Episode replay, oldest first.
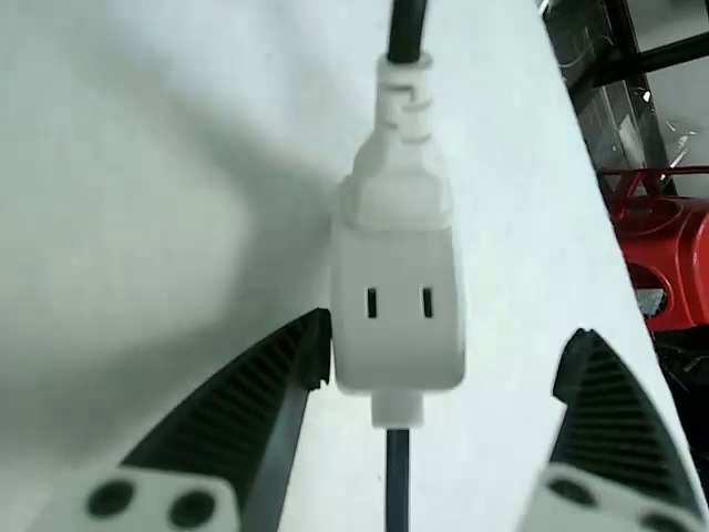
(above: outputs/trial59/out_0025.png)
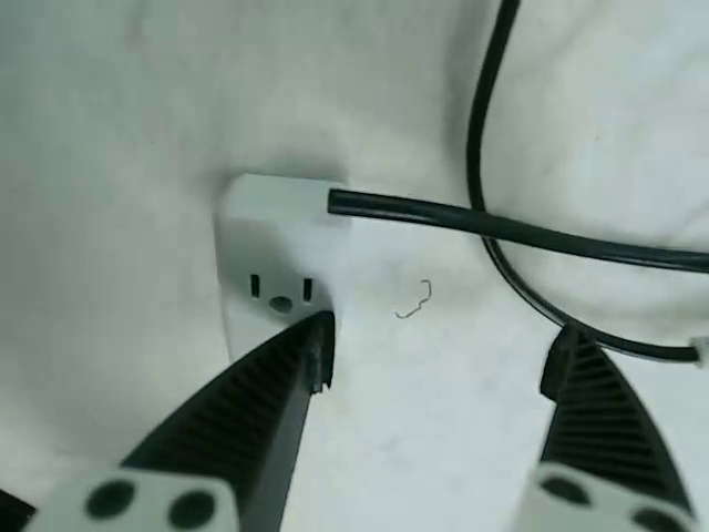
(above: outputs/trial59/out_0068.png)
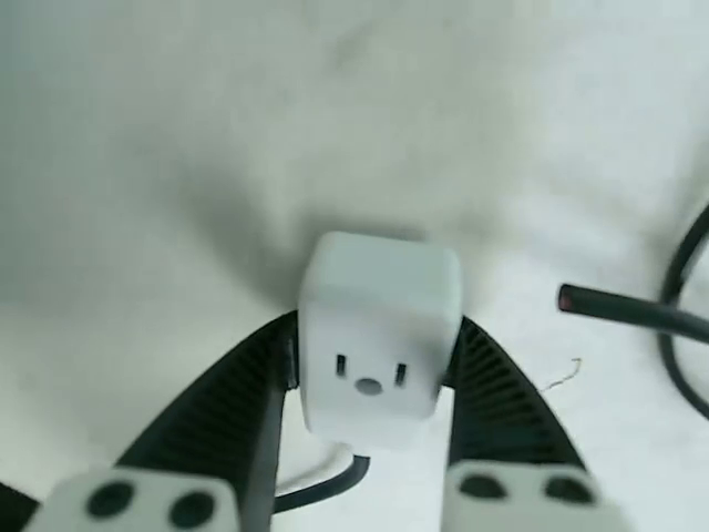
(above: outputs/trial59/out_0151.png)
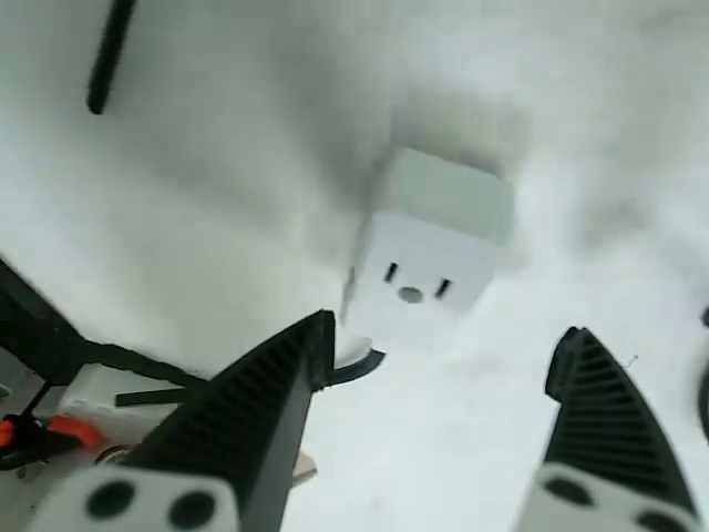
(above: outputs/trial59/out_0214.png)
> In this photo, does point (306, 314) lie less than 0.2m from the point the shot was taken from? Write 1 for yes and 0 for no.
1
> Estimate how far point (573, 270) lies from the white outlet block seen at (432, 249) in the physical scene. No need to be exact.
0.04m.
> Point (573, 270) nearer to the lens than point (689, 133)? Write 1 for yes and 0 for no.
0
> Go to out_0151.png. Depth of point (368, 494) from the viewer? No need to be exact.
0.17m.
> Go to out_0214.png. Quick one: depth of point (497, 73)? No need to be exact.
0.10m.
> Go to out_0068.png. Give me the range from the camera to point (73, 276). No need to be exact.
0.14m.
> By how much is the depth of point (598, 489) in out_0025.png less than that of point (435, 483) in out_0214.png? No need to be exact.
0.14m.
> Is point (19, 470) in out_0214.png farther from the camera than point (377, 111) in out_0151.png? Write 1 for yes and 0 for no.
1
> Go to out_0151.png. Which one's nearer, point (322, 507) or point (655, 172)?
Point (655, 172).
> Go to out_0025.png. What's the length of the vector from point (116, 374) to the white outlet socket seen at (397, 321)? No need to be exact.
0.06m.
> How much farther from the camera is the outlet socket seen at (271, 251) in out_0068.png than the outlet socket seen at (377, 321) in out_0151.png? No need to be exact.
0.02m.
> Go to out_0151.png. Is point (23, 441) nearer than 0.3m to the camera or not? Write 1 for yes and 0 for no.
1
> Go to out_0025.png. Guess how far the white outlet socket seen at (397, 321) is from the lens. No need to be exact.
0.11m.
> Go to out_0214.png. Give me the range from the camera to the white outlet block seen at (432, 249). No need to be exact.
0.10m.
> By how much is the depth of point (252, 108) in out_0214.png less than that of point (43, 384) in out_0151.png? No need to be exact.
0.04m.
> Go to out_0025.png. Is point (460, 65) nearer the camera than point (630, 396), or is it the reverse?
Point (630, 396).
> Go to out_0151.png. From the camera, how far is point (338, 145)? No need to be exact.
0.10m.
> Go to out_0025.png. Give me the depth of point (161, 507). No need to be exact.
0.07m.
